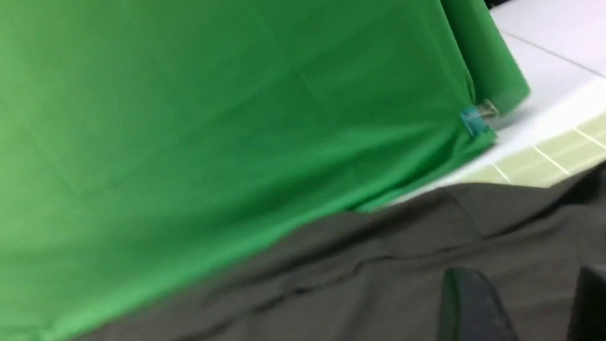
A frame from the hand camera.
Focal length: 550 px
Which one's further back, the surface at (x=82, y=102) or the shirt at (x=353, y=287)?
It's the surface at (x=82, y=102).
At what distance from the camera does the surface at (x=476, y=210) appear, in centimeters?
Estimated at 54.4 centimeters.
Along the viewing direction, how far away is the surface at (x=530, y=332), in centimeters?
Somewhere near 39.3 centimeters.
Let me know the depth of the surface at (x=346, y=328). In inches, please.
Looks like 19.7 inches.
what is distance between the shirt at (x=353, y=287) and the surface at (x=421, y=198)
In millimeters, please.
Approximately 125 millimeters.
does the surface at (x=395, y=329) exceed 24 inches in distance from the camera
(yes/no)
no
